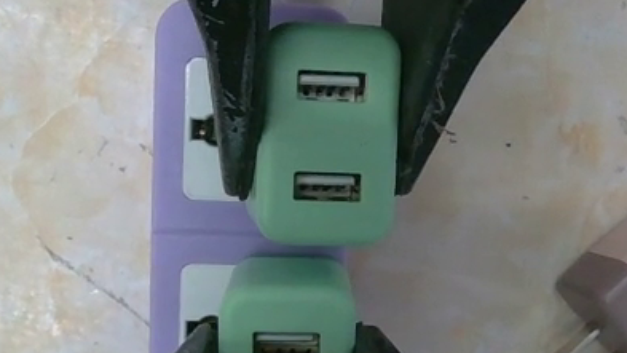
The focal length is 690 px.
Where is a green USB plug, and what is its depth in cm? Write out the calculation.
Location: (323, 192)
Opposite edges: (319, 245), (328, 24)
Size in the image = sqrt((328 - 319)^2 + (245 - 24)^2) = 221 px
Real size ≈ 3.9 cm
Depth = focal length * real size / size in the image = 690 * 3.9 / 221 = 12.2 cm
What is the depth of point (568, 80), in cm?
20.3
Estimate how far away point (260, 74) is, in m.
0.112
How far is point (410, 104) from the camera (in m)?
0.122
